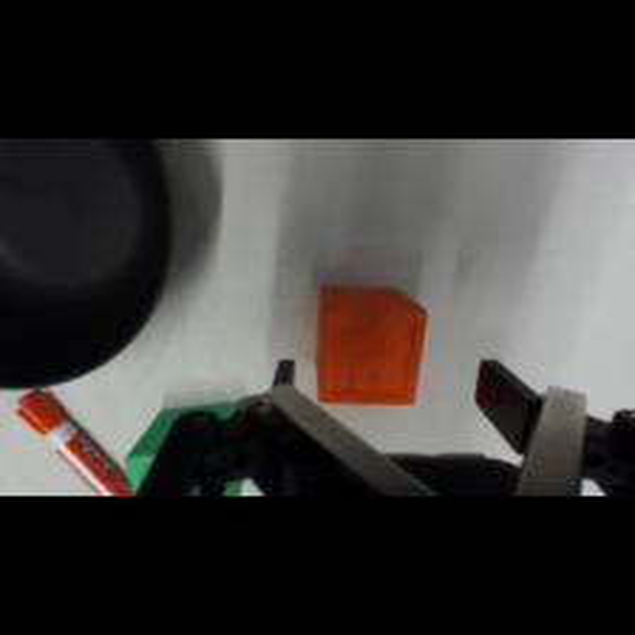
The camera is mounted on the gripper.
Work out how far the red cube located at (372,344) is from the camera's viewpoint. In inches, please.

roughly 6.9 inches

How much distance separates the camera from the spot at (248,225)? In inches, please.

roughly 8.2 inches

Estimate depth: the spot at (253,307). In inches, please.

roughly 8.7 inches

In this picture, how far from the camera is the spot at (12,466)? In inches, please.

roughly 9.8 inches

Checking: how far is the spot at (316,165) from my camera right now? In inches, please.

roughly 7.8 inches

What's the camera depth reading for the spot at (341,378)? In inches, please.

roughly 7.1 inches

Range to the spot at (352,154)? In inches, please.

roughly 7.8 inches

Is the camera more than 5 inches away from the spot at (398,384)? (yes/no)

yes

